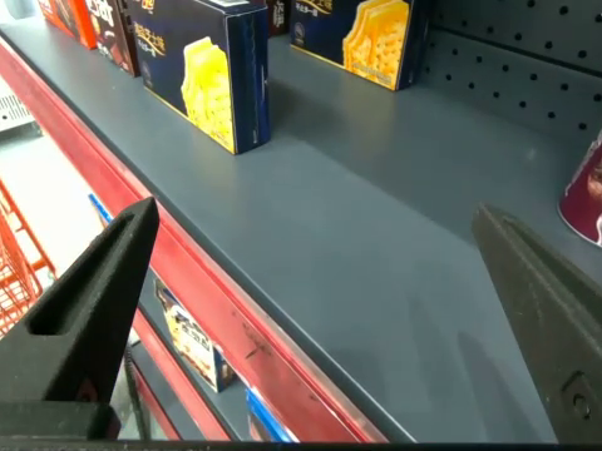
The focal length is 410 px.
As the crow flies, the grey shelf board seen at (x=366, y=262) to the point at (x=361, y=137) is 14.1 cm.
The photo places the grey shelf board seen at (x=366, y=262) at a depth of 26.8 cm.
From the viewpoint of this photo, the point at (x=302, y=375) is 22.0 cm away.
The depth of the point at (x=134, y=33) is 38.3 cm.
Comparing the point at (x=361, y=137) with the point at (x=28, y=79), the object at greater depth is the point at (x=28, y=79).
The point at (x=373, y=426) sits 19.7 cm from the camera.
